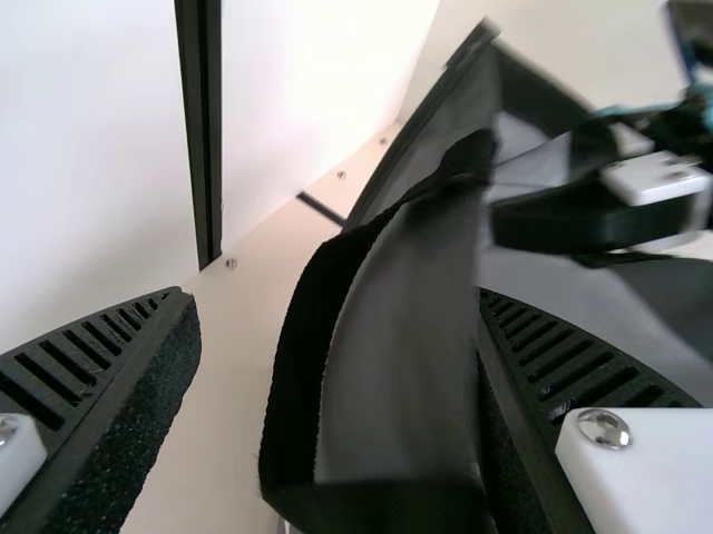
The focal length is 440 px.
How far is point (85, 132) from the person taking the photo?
29.3 centimetres

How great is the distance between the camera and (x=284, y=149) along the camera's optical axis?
0.546 metres

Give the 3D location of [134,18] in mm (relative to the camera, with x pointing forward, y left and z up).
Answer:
(272, 140, 153)

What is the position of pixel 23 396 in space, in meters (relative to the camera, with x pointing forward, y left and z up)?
(0.076, 0.059, -0.024)

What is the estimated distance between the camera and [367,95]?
66.1 cm

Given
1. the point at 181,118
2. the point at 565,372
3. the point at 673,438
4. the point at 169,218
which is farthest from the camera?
the point at 169,218

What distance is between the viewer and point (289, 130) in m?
0.528

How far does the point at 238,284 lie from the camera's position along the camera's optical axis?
54.7cm

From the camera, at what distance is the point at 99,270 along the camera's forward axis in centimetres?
39.2

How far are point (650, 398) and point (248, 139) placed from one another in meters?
0.451

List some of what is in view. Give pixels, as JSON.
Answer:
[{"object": "black handle", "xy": [296, 399]}]

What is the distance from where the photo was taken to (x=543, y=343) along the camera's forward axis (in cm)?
9.2

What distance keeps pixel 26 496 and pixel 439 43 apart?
78.1 centimetres

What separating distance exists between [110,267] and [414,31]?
1.795ft

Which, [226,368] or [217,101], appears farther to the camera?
[226,368]

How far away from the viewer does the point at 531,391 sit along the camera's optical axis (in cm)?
8.1

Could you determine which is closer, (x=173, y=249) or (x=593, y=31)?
(x=173, y=249)

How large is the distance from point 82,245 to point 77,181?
0.218 ft
